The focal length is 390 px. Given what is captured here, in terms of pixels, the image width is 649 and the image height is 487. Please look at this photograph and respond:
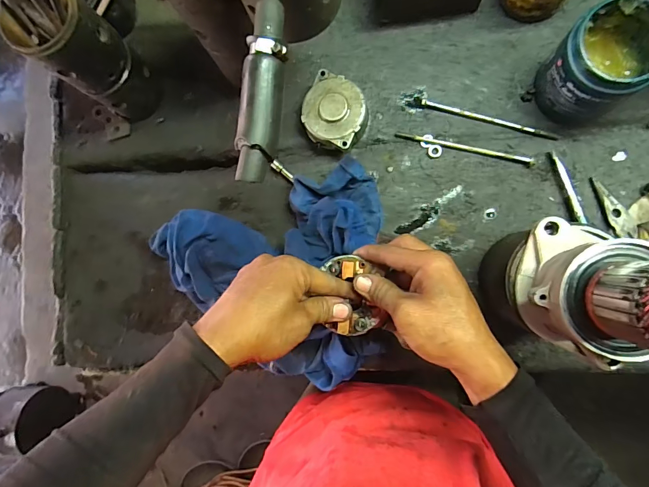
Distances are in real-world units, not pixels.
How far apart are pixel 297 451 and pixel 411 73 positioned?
18.94 inches

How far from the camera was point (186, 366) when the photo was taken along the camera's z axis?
27.3 cm

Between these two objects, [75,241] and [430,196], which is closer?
[430,196]

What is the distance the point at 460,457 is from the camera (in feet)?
1.217

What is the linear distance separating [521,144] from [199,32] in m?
0.395

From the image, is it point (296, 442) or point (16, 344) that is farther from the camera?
point (16, 344)

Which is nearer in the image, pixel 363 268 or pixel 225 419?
pixel 363 268

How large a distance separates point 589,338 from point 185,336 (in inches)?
11.53

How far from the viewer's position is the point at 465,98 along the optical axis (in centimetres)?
49.0

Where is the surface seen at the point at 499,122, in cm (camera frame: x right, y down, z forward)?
(21.3, -14.7, 47.4)

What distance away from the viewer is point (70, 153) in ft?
1.812

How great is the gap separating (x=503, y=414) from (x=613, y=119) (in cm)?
39.7

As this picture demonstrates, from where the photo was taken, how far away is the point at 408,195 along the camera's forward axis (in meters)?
0.493

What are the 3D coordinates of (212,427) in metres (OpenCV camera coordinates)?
(-0.394, 0.651, 1.376)

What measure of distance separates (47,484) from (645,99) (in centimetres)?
67.1

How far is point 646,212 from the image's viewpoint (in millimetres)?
444

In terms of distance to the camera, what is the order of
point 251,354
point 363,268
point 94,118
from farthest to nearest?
point 94,118 → point 363,268 → point 251,354

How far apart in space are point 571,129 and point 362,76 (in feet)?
0.871

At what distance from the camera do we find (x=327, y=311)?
1.156ft

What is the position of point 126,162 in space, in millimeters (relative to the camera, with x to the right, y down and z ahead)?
(-282, -116, 556)

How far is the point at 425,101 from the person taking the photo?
484 mm

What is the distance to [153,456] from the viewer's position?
272 millimetres

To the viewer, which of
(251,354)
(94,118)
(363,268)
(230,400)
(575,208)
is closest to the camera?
(251,354)
